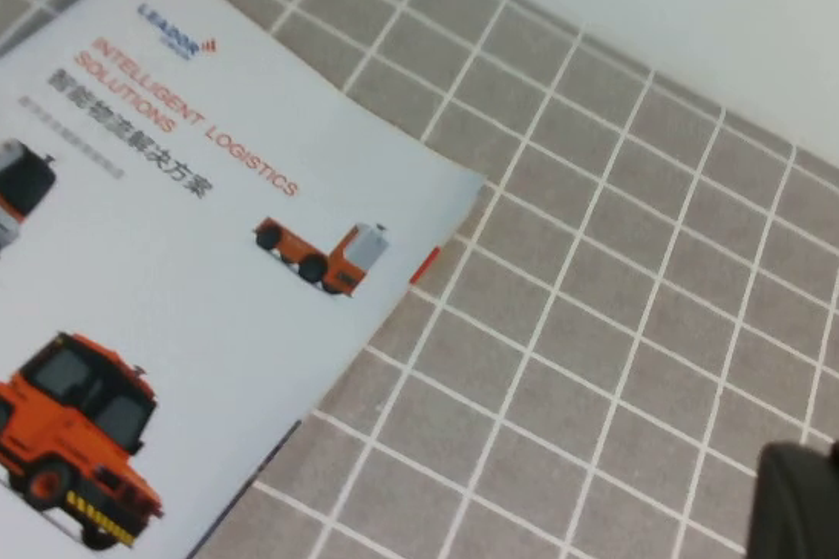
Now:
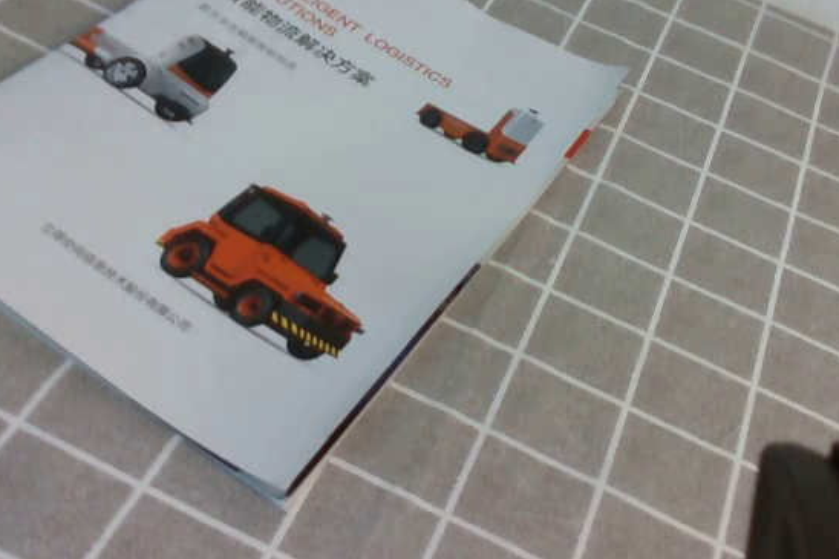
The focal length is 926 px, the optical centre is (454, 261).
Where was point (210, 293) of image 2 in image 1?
[4, 471]
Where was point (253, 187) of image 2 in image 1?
[61, 336]
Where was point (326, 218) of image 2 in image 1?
[139, 371]
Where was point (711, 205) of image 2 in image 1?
[555, 332]
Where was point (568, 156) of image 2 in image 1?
[413, 282]
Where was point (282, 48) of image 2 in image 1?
[110, 150]
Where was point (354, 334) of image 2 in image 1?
[152, 518]
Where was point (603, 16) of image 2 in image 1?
[477, 91]
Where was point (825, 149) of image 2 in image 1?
[685, 257]
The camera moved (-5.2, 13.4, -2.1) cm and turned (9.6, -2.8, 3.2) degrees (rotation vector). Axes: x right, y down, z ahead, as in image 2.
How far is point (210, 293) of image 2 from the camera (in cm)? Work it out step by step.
In image 1: (4, 471)
Lens distortion: small
Without the rotation = (4, 471) rotated by (-9.6, 2.8, -3.2) degrees = (53, 660)
Shift in y = 660 - 293 = 367 px
Pixels from centre = 660 - 261 = 399 px
Depth = (focal length · move down - pixels from centre · move ahead) / shift = (926 · 13.4 - 399 · (-2.1)) / 367 = (12408.4 - (-837.9)) / 367 = 13246.3 / 367 = 36.1 cm
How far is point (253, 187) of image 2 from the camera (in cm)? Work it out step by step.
In image 1: (61, 336)
Lens distortion: small
Without the rotation = (61, 336) rotated by (-9.6, 2.8, -3.2) degrees = (112, 514)
Shift in y = 514 - 187 = 327 px
Pixels from centre = 514 - 261 = 253 px
Depth = (focal length · move down - pixels from centre · move ahead) / shift = (926 · 13.4 - 253 · (-2.1)) / 327 = (12408.4 - (-531.3)) / 327 = 12939.7 / 327 = 39.6 cm
